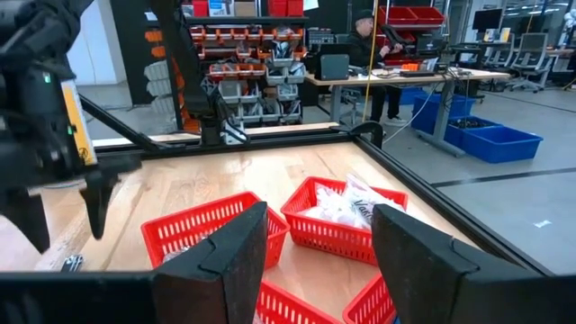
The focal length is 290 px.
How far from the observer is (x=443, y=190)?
212.1 cm

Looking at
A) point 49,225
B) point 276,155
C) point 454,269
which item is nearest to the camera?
point 454,269

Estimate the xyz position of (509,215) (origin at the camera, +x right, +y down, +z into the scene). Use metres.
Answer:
(1.389, 0.333, 1.818)

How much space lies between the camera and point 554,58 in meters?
4.629

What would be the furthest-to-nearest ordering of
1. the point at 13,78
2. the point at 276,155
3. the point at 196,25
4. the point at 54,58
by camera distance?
the point at 196,25 > the point at 276,155 > the point at 54,58 > the point at 13,78

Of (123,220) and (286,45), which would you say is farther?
(286,45)

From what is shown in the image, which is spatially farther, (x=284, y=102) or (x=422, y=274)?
(x=284, y=102)

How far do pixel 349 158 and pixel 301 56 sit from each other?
69.40 inches

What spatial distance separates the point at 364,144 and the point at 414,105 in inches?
113.71

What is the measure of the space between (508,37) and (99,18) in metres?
6.035

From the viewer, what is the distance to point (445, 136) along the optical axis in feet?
9.635

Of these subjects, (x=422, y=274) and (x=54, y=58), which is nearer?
(x=422, y=274)

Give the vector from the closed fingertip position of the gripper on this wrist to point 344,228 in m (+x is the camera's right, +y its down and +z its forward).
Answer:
(0.055, 0.060, 0.242)

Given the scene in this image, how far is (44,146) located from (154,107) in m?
2.641

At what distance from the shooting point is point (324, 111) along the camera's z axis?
3.622 metres

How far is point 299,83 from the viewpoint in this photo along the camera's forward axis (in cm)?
224.2

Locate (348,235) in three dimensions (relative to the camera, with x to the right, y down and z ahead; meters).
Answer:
(0.072, 0.088, 0.355)

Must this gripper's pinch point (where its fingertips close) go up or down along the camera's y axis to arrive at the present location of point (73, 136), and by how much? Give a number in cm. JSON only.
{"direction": "up", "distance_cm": 5.0}

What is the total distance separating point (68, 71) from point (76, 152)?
10.3cm

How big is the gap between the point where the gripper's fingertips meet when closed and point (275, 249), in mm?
257

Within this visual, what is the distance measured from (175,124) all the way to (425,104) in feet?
8.223

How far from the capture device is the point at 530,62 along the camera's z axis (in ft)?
15.398

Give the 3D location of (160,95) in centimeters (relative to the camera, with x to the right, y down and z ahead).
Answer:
(-116.3, -60.3, 260.6)

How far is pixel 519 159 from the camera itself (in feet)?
8.524

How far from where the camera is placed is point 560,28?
4.534 m

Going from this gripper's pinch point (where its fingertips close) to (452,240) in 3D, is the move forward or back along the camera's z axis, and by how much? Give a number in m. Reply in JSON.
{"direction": "back", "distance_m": 0.036}

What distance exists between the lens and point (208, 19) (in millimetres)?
2070
